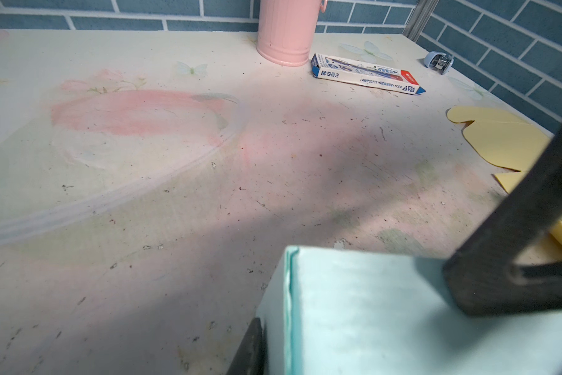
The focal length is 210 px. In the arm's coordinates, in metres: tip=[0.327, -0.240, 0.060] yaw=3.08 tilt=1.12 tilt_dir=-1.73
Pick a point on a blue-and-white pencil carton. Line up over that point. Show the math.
Blue-and-white pencil carton: at (367, 75)
Spot straight below the gripper: (280, 326)
Error right in the image ≈ 0.154 m
Error up in the image ≈ 0.351 m
Image right, in the arm's axes = (cos(yaw), sin(yaw)) = (cos(3.08), sin(3.08)) = (-0.998, 0.062)
Image up, in the arm's axes = (-sin(yaw), cos(yaw)) = (-0.062, -0.998)
Move = error right × image right + error up × image up = 0.154 × (-0.998, 0.062) + 0.351 × (-0.062, -0.998) = (-0.175, -0.341) m
New position = tip + move = (0.327, -0.240) + (-0.175, -0.341) = (0.152, -0.581) m
Length of the move = √((-0.175)² + (-0.341)²) = 0.383 m
Lined up before the move (within 0.02 m)? 0.383 ≥ 0.02, so no
